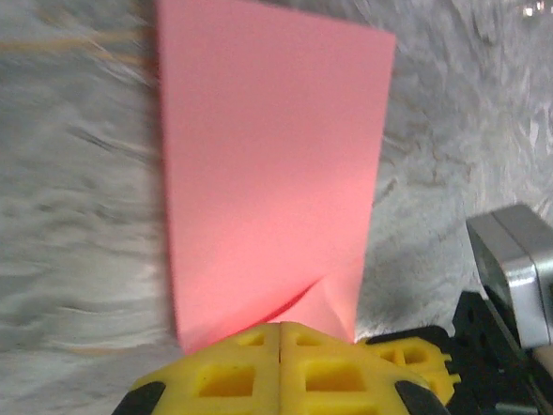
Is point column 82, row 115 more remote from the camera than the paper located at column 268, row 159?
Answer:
No
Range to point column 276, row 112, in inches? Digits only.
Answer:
4.8
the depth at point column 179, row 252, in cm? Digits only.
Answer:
11.0
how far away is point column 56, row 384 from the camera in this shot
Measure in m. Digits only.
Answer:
0.095
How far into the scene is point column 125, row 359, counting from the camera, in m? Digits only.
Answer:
0.107
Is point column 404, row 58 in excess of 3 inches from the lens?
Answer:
Yes
